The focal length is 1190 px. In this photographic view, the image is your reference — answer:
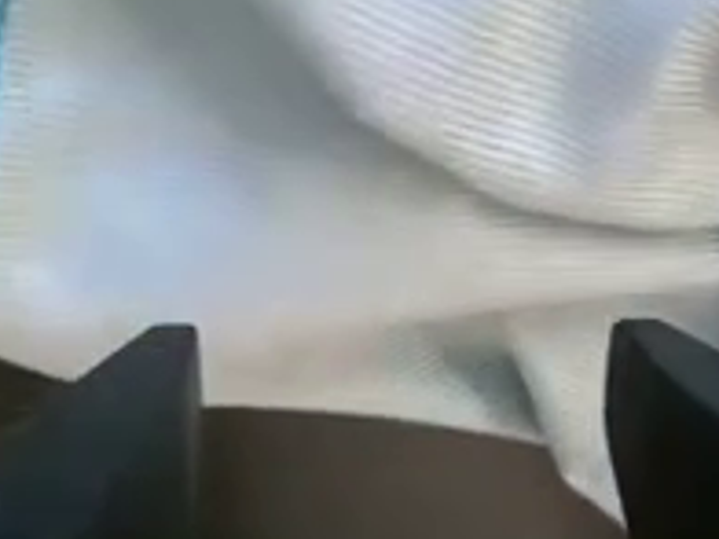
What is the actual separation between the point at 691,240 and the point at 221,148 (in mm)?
69

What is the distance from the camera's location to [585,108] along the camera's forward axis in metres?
0.14

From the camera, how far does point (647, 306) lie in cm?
18.5

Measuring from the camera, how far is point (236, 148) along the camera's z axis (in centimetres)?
15.8

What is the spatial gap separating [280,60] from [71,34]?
2.7 centimetres

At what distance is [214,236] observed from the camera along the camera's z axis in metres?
0.16

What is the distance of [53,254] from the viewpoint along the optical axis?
161 mm

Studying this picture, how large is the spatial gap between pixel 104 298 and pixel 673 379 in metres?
0.09

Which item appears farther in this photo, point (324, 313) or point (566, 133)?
point (324, 313)

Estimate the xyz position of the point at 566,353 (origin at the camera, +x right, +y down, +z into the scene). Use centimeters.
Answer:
(3.3, 1.3, 19.2)

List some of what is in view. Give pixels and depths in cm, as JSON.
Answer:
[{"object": "crumpled pale blue-grey towel", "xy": [511, 9], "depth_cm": 13.7}]

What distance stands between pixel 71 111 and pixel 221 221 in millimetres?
25

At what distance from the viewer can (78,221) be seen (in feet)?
0.52

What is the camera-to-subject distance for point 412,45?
13.6 centimetres

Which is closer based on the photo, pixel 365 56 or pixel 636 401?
pixel 636 401

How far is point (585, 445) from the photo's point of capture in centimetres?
20.3

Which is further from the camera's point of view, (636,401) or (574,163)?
(574,163)

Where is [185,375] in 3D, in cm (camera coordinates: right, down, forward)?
(-1.4, 0.8, 9.4)
